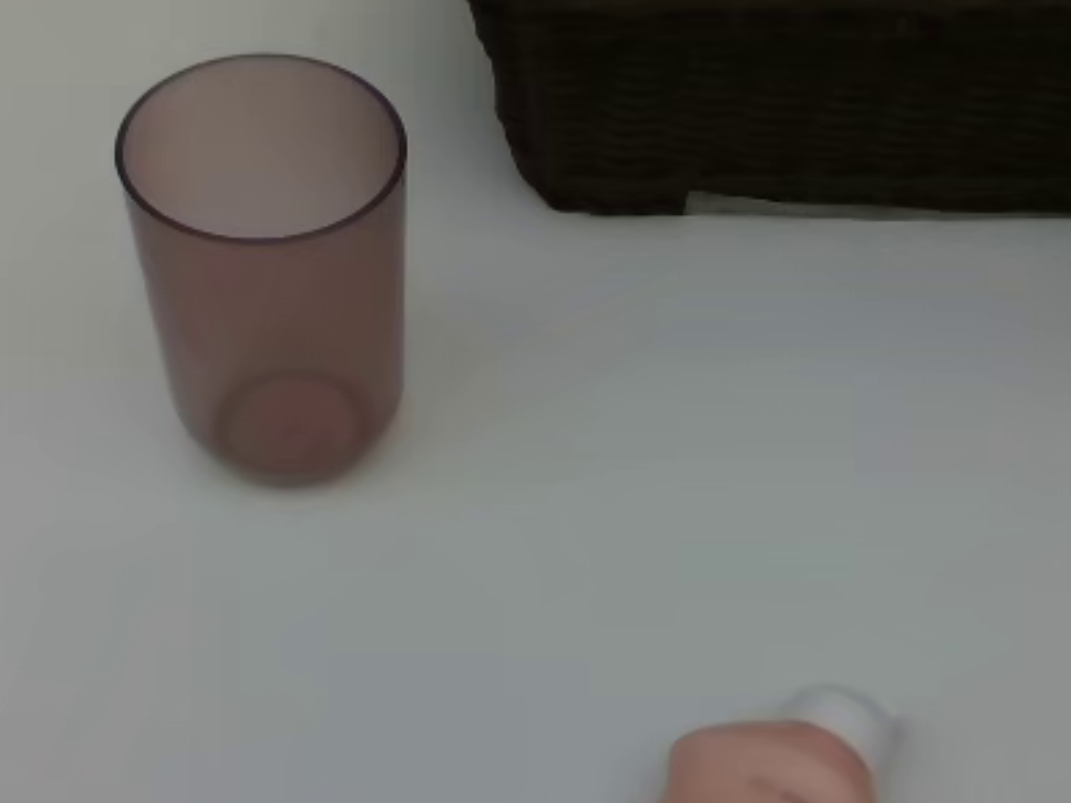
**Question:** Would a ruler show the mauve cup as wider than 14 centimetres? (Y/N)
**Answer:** N

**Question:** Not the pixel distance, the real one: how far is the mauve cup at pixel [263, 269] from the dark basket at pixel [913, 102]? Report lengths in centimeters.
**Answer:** I get 21.4 centimetres.

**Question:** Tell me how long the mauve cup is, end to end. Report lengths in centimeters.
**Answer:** Looks like 11.1 centimetres.

